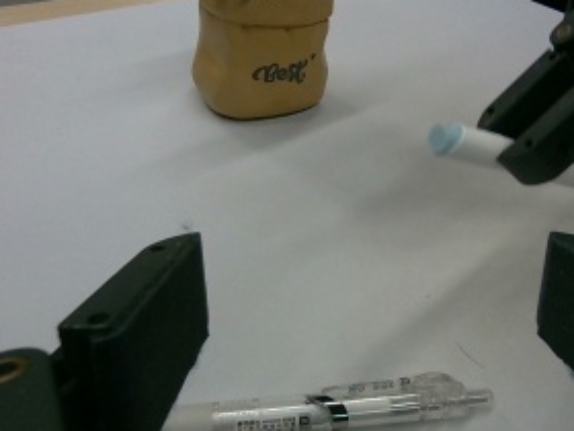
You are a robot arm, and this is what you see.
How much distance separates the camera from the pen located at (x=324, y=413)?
It's about 14.3cm away.
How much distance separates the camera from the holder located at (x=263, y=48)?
It's about 24.9cm away.
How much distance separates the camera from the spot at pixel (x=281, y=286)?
It's about 19.1cm away.
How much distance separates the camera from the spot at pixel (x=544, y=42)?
It's about 41.7cm away.
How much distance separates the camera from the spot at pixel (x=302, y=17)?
It's about 24.5cm away.
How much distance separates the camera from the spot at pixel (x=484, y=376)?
It's about 16.2cm away.
